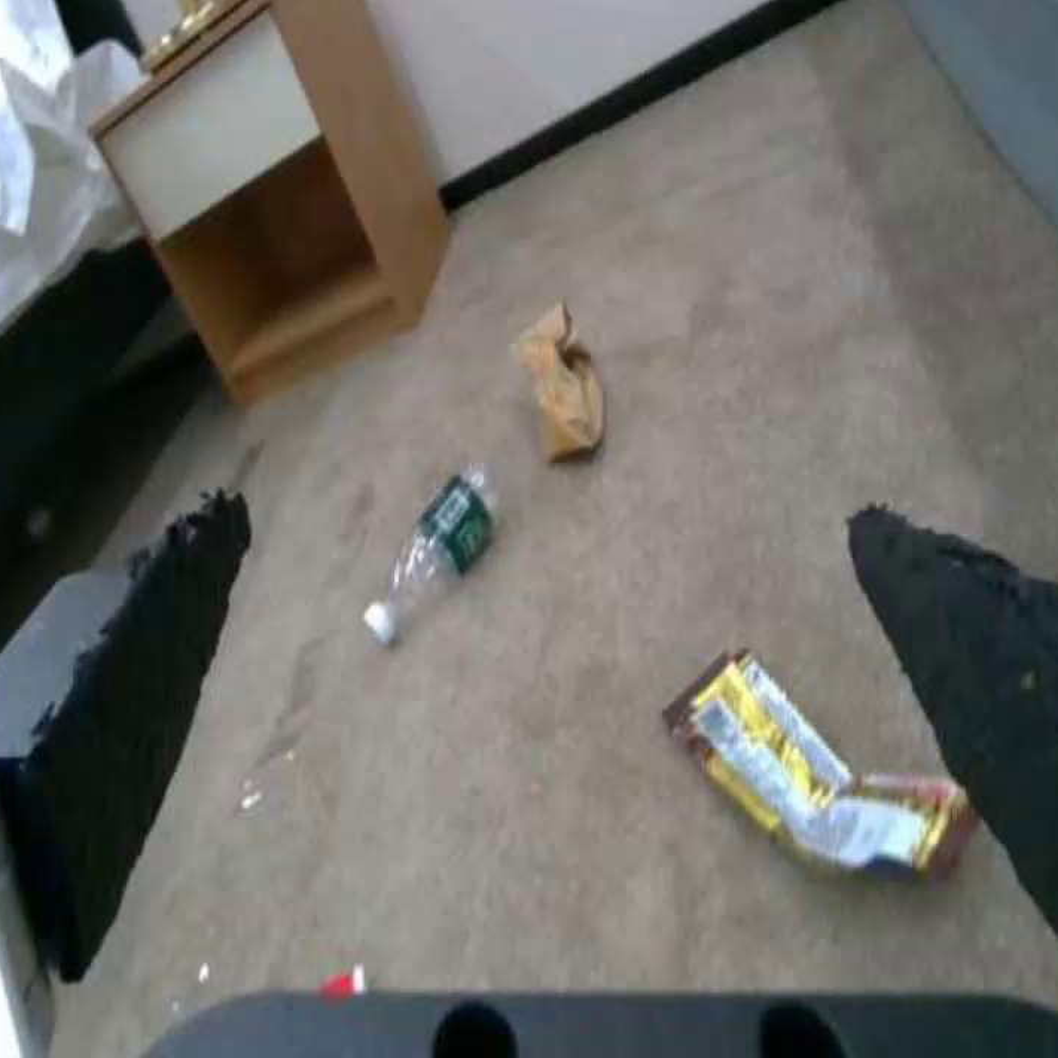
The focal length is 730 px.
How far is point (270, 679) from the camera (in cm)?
80.6
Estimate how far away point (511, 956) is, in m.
0.48
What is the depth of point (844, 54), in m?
1.09
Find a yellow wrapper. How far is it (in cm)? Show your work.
Pixel: (798, 768)
Edges: (679, 695), (951, 863)
Size in pixels = sqrt((951 - 679)**2 + (863 - 695)**2) = 320 px
True size ~ 19.4 cm
Distance from the camera = focal length * true size / size in pixels = 730 * 19.4 / 320 = 44.3 cm
